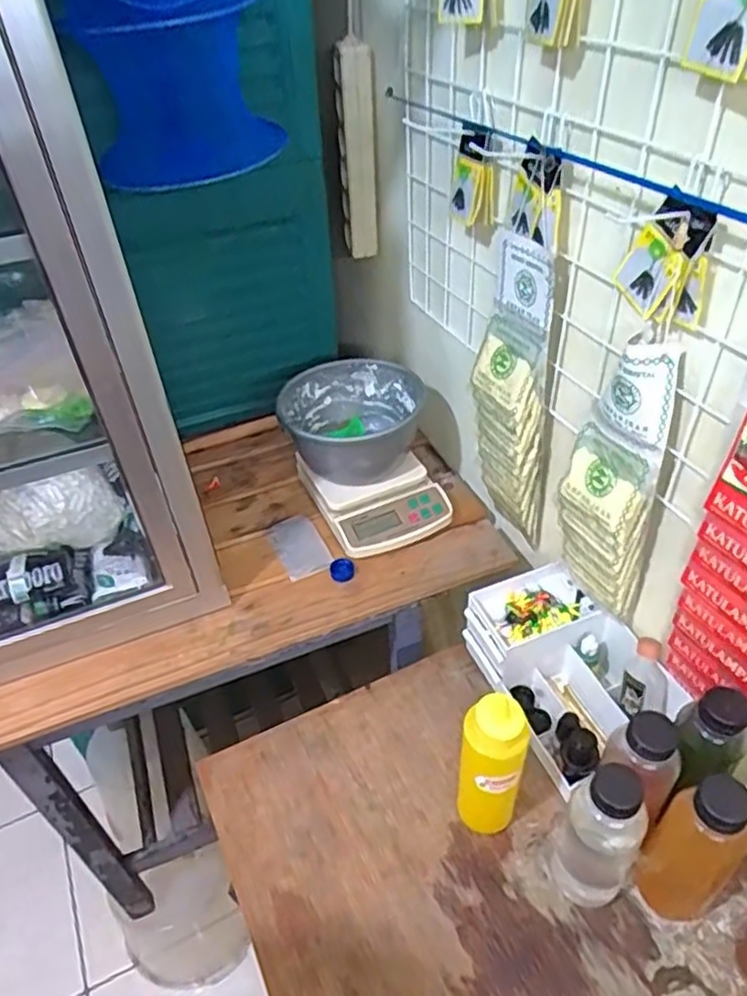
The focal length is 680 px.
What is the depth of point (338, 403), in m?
0.905
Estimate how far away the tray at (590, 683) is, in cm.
80.2
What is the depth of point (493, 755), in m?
0.637
